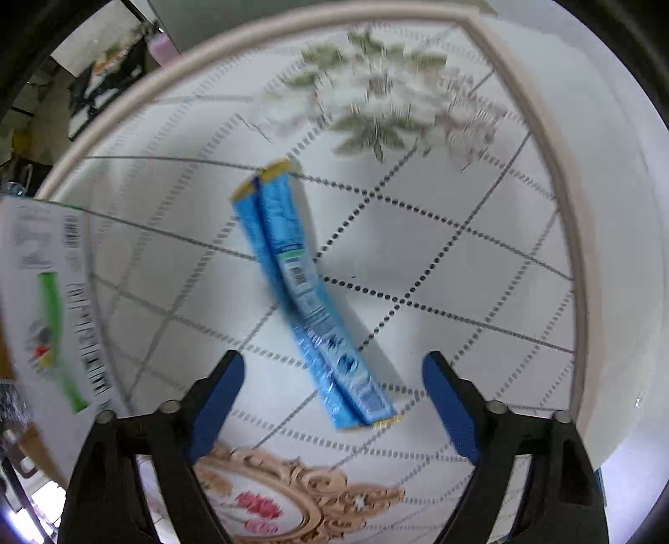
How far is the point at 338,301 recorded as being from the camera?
0.519 feet

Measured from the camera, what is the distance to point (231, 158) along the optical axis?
15.4 centimetres

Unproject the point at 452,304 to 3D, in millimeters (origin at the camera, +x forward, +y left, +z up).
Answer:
(155, -78, -13)

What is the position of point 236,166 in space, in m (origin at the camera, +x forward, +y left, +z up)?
(0.155, 0.066, 0.080)

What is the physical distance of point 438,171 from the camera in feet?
0.49

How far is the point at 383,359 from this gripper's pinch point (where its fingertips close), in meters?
0.05

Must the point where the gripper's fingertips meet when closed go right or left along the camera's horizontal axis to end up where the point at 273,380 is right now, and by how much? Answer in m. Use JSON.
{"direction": "left", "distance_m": 0.042}

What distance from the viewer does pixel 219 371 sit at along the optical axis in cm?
9.3

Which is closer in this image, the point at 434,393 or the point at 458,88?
the point at 434,393

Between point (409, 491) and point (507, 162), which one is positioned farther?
point (409, 491)

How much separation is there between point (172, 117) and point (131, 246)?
114 millimetres

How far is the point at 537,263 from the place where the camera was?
0.490 feet

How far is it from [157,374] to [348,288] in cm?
17.3

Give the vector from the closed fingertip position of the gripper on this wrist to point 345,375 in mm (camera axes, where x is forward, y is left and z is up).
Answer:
(10, -6, -15)

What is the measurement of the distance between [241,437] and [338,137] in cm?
23.3

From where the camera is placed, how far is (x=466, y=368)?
0.16m

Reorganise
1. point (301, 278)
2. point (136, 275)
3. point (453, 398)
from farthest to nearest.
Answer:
point (136, 275) > point (301, 278) > point (453, 398)

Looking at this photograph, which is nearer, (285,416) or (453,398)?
(453,398)

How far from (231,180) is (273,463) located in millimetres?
219

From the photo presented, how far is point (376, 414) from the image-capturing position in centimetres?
14.1

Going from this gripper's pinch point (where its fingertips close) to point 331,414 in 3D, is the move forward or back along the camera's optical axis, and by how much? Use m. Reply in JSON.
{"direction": "forward", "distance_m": 0.019}

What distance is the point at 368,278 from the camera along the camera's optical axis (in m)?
0.16

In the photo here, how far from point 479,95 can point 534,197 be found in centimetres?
9.2

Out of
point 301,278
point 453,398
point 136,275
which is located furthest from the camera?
point 136,275

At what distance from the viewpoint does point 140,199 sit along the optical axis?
0.523 feet

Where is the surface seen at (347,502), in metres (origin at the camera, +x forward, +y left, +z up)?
(0.173, -0.014, -0.201)

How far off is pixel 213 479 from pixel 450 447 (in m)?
0.22
